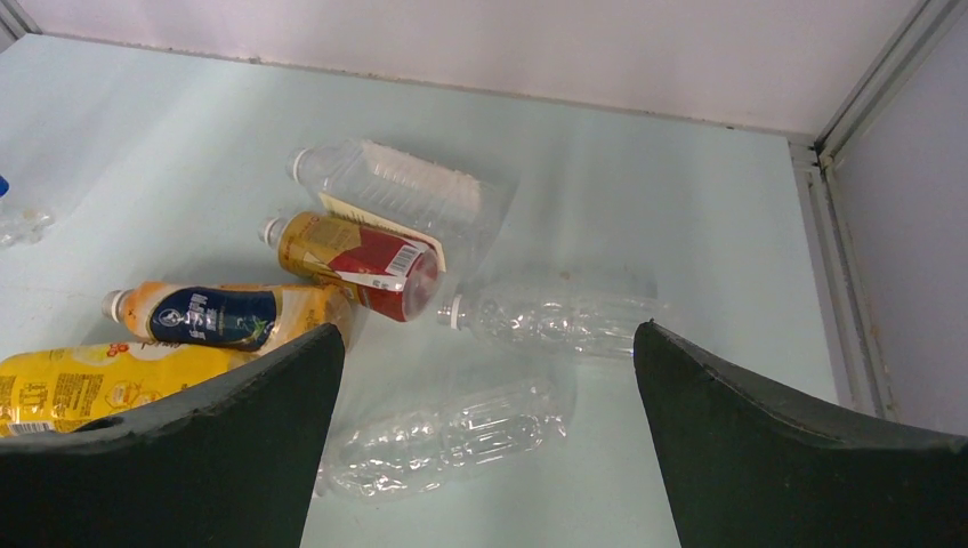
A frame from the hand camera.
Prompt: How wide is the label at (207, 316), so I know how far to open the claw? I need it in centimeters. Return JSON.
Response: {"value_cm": 4.7}

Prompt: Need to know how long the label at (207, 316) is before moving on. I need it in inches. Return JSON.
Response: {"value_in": 4.1}

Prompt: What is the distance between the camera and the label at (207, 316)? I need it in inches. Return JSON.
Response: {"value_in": 16.2}

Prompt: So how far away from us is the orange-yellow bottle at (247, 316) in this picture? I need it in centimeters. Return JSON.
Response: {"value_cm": 41.1}

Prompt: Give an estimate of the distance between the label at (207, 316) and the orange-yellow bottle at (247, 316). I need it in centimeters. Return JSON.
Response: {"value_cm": 3.4}

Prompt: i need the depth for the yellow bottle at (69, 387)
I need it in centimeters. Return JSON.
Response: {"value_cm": 37.6}

